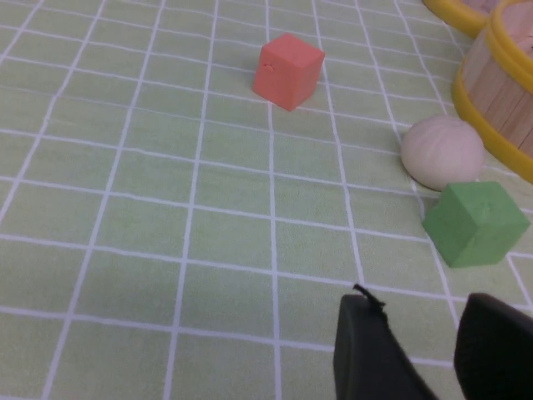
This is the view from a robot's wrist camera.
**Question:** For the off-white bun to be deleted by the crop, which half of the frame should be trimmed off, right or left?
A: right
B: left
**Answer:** A

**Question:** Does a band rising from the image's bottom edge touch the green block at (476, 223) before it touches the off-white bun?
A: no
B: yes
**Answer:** B

